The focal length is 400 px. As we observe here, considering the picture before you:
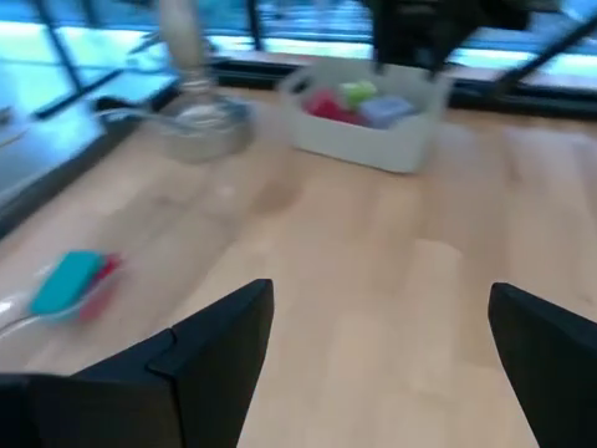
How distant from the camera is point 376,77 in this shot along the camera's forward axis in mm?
569

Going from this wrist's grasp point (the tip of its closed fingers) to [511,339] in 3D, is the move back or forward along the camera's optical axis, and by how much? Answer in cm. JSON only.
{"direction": "back", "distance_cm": 1.9}

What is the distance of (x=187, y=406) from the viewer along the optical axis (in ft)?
0.212

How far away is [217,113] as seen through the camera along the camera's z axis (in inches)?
21.81

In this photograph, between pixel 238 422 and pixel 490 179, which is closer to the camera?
pixel 238 422

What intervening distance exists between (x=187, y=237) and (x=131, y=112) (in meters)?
0.276

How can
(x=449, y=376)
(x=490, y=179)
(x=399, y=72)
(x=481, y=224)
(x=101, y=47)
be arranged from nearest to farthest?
(x=449, y=376) → (x=481, y=224) → (x=490, y=179) → (x=399, y=72) → (x=101, y=47)

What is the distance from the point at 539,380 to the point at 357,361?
0.812ft

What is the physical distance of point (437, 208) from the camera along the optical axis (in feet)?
1.446

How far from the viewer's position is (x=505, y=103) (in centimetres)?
58.0

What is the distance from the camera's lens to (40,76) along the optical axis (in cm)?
311.9

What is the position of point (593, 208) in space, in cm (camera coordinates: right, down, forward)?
(33.2, -1.8, 41.7)

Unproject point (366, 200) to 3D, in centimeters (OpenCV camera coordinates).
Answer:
(7.9, -2.7, 46.1)

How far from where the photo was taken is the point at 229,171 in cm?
53.1

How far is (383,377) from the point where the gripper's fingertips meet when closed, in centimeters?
22.1

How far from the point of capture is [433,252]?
0.392 meters

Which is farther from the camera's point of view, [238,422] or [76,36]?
[76,36]

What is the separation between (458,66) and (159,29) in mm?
516

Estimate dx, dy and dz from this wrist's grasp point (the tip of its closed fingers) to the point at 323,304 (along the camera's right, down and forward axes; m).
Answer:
(0.002, 0.051, 0.251)

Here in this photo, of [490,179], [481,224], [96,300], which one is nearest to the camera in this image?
[96,300]

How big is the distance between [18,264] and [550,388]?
0.488 metres

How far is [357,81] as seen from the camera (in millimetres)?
583

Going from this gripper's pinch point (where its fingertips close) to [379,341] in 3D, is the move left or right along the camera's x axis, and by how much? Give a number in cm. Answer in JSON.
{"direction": "right", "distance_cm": 4.5}

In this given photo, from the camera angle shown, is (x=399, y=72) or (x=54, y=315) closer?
(x=54, y=315)

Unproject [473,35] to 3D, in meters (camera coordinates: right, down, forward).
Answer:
(0.165, -0.178, 0.363)

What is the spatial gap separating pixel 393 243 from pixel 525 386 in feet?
1.074

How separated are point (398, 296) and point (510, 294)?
0.273 m
